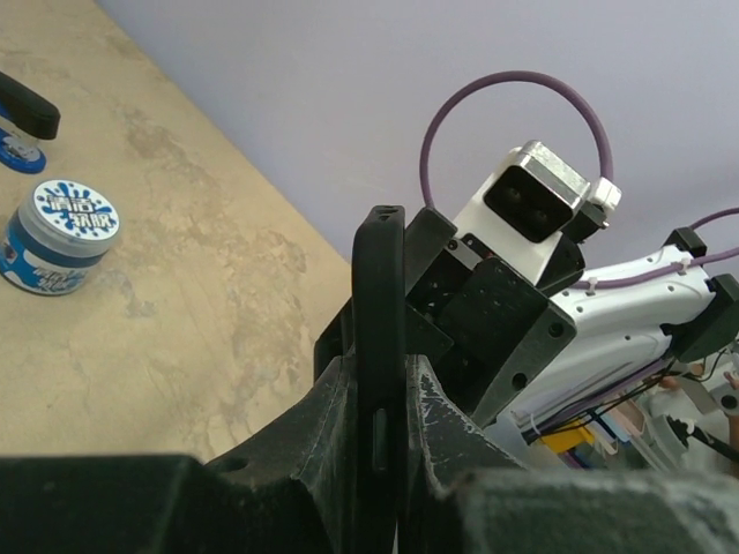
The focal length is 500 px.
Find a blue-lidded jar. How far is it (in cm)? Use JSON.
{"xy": [58, 239], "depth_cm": 34.8}
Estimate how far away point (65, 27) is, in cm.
60.1
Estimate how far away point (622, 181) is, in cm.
69.2
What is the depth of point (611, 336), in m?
0.476
